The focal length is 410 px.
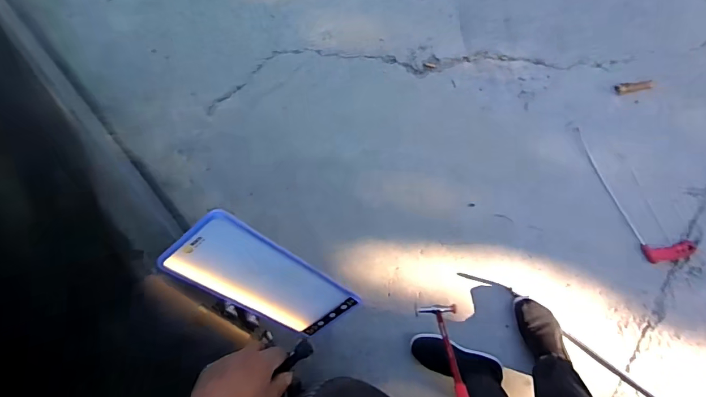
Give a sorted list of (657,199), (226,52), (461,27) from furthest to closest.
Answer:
(226,52)
(461,27)
(657,199)

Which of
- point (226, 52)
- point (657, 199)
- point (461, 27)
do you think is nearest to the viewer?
point (657, 199)

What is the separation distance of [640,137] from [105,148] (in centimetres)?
132.6

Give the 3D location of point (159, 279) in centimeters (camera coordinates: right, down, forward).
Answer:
(-32.4, 13.6, 69.3)

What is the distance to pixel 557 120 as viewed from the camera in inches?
43.72

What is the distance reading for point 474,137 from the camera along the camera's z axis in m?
1.142

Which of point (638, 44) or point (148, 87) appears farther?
point (148, 87)

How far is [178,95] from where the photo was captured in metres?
1.294

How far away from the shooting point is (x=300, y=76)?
130.2 cm

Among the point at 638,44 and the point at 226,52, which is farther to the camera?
the point at 226,52

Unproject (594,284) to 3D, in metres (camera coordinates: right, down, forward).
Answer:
(0.645, 0.229, 1.087)

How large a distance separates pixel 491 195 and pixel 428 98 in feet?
1.097

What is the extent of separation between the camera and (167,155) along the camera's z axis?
1.301 meters

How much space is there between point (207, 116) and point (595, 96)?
1151 millimetres

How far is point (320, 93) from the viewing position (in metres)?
1.302

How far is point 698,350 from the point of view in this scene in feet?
3.403

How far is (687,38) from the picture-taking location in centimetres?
105.7

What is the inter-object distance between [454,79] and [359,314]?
740 mm

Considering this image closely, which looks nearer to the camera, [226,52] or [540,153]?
[540,153]

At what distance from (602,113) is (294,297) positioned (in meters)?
0.936

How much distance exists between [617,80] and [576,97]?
0.380 feet

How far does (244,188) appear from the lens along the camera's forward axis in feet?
4.289

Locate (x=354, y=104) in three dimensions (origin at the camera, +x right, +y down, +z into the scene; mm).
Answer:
(5, -295, 1278)
